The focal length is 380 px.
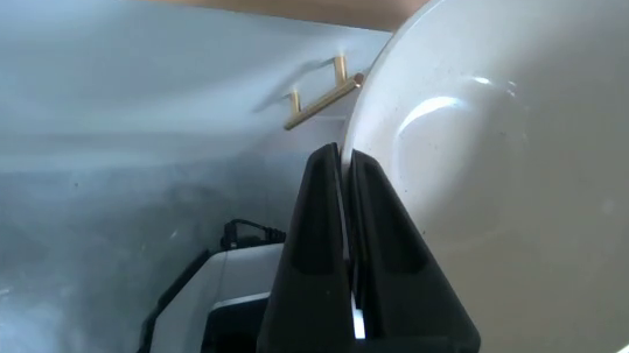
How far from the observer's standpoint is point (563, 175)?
167 mm

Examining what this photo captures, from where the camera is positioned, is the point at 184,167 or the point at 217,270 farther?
the point at 184,167

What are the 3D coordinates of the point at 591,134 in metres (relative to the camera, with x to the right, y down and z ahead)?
(0.119, -0.018, 0.160)

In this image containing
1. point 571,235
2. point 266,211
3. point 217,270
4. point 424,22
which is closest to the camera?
point 424,22

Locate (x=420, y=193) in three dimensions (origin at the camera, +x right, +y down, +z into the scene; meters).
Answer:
(0.047, 0.008, 0.167)

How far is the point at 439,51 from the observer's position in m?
0.14

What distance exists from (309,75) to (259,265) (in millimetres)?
362

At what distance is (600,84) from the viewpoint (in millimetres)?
151

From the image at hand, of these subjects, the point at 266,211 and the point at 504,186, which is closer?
the point at 504,186

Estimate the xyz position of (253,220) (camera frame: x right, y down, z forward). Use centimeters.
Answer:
(-15.0, 11.0, 94.2)

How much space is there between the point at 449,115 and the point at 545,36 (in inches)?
1.82

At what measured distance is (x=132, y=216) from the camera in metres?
0.82

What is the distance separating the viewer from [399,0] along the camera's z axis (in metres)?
0.19

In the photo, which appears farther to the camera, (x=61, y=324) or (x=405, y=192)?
(x=61, y=324)

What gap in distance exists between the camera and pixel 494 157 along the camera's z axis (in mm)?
172

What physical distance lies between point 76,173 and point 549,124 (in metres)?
0.86

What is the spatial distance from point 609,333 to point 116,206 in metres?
0.86

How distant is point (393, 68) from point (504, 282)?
0.11m

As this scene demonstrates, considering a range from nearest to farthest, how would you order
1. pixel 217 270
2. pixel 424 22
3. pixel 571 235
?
pixel 424 22, pixel 571 235, pixel 217 270

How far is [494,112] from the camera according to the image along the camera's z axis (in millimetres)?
168

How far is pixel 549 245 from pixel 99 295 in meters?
0.86

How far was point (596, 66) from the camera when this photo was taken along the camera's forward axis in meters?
0.15

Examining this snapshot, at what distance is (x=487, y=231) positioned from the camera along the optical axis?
17.4cm
